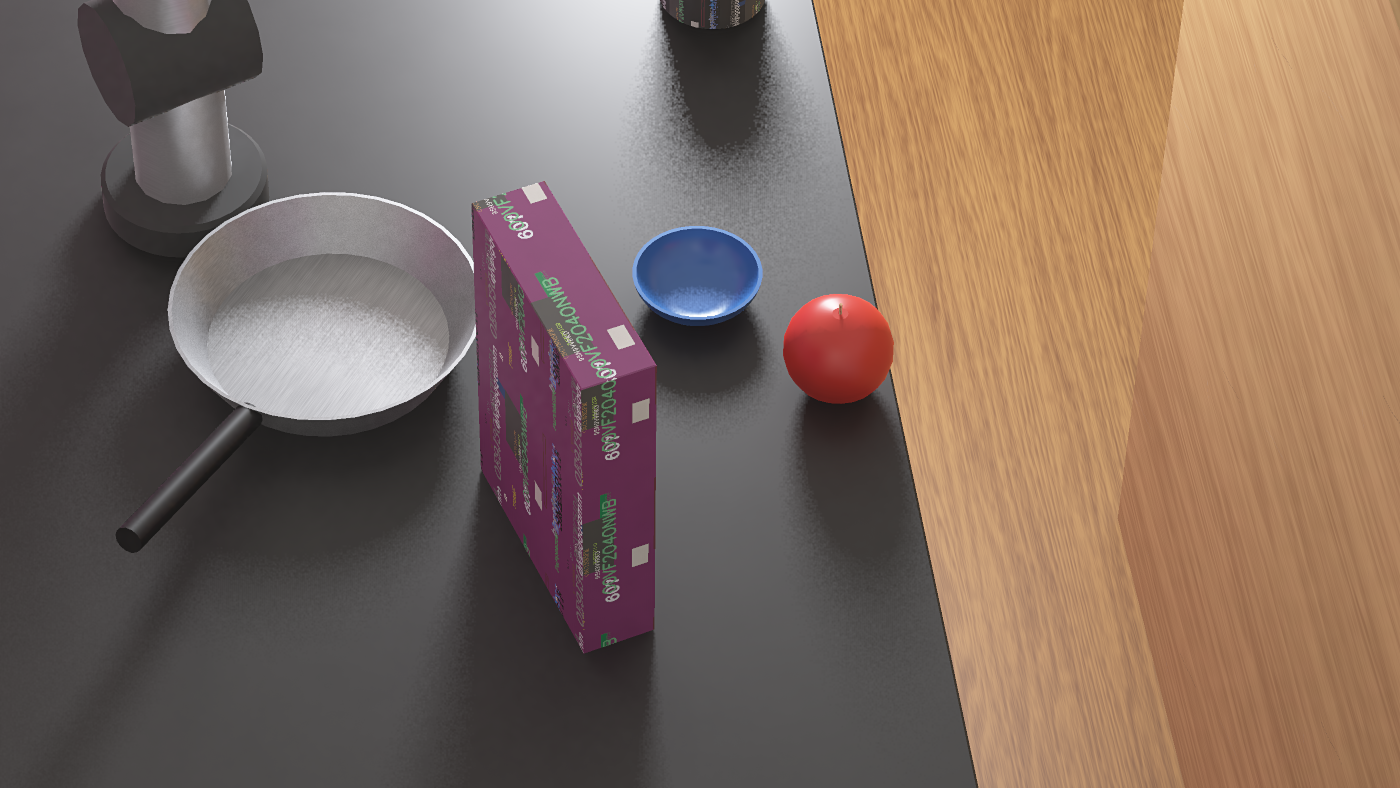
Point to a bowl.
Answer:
(697, 275)

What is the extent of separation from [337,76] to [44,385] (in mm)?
400

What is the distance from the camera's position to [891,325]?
4563 millimetres

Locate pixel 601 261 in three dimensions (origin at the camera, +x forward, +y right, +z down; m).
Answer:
(3.433, -0.077, -0.104)

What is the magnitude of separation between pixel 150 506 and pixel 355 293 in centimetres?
31.4

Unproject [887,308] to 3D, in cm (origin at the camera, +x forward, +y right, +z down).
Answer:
(457.9, 19.6, -8.9)

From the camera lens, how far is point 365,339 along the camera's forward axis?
336.7 centimetres

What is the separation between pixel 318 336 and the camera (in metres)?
3.369

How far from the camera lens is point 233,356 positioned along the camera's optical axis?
11.002 ft

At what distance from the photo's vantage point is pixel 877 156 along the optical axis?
4732 mm

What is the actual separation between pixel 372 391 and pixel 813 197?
1.323ft

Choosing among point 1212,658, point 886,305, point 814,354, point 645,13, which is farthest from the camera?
point 886,305

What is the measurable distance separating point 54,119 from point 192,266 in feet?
0.799

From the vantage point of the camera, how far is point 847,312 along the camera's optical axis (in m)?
3.292

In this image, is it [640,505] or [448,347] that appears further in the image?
[448,347]

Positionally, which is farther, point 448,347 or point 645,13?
point 645,13

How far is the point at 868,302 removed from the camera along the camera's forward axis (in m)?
3.318

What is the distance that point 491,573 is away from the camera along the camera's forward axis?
3216mm
